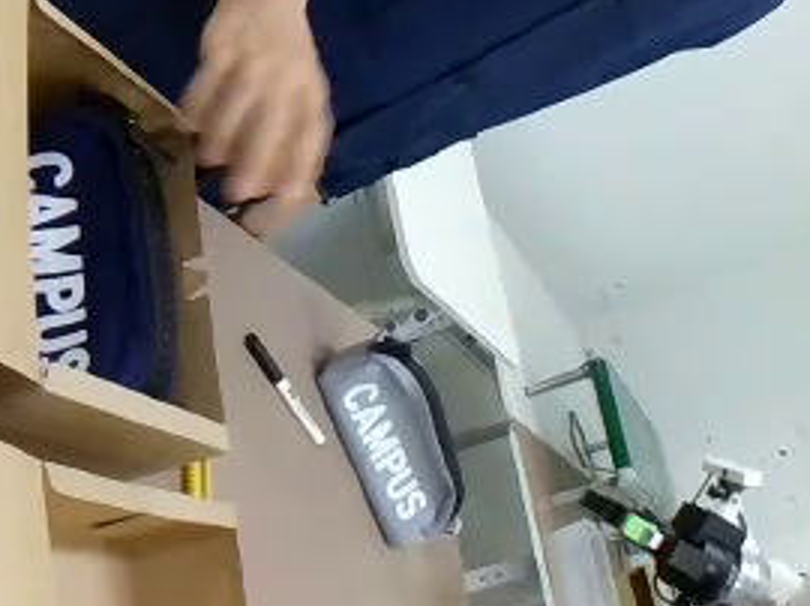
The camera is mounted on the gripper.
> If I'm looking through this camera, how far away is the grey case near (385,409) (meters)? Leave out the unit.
1.074
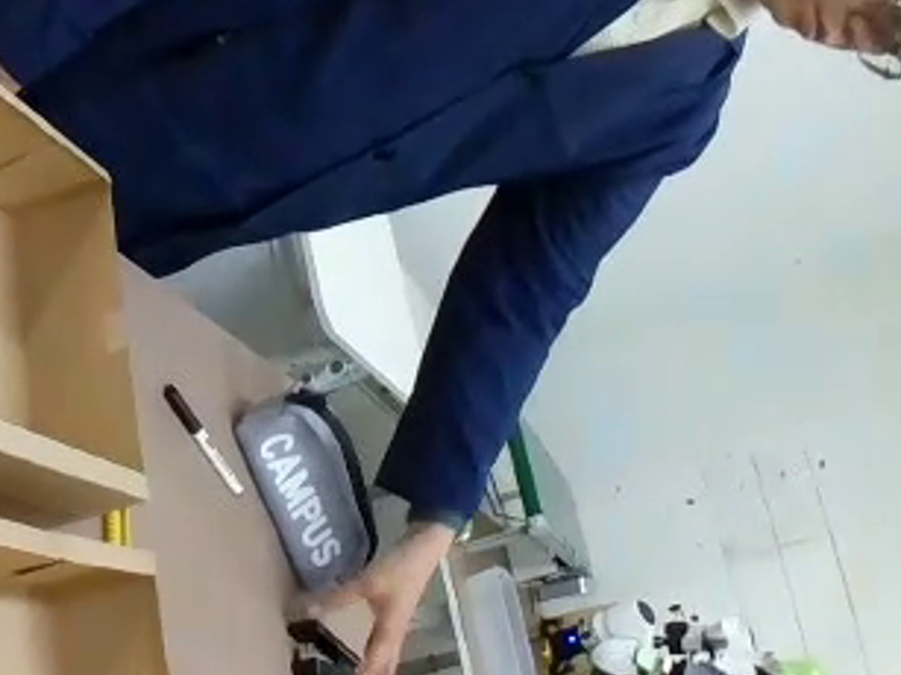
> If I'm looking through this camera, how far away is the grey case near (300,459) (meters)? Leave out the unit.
1.073
